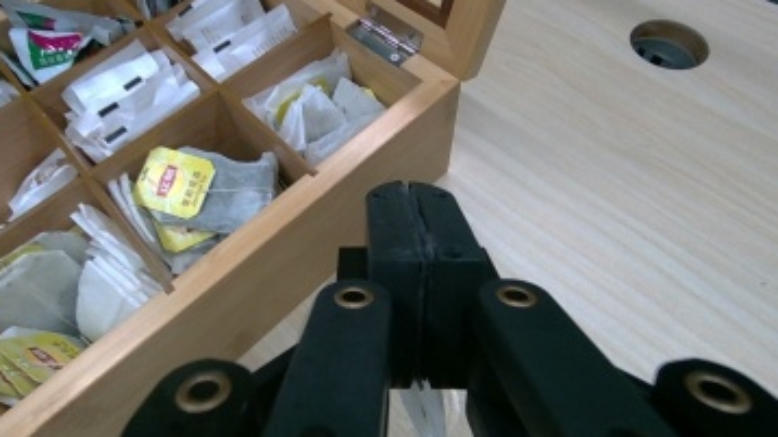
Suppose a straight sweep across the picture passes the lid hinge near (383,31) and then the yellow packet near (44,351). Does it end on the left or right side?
left
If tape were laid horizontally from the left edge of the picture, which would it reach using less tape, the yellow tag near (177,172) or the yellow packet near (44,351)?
the yellow packet
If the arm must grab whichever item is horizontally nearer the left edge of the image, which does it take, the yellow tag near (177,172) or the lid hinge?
the yellow tag
